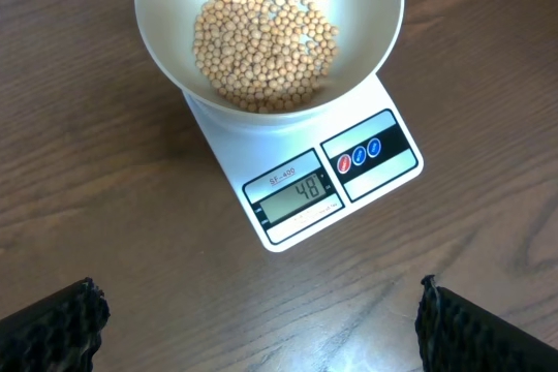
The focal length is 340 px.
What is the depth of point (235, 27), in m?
0.264
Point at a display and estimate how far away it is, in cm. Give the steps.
Pixel: (285, 202)
Opposite edges: (265, 212), (321, 183)
Span in the image = sqrt((321 - 265)^2 + (212 - 183)^2) = 63 px
Real span: about 5.1 cm
Distance from the camera = focal length * real span / span in the image = 340 * 5.1 / 63 = 27.5 cm
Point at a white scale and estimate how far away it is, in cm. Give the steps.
Pixel: (310, 169)
Opposite edges: (227, 177), (386, 92)
Span in the image = sqrt((386 - 227)^2 + (177 - 92)^2) = 180 px
Real span: about 15.1 cm
Distance from the camera = focal length * real span / span in the image = 340 * 15.1 / 180 = 28.5 cm
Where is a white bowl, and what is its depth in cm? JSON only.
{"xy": [366, 19], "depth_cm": 23.5}
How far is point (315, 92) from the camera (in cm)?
25.8
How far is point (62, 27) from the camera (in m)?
0.314
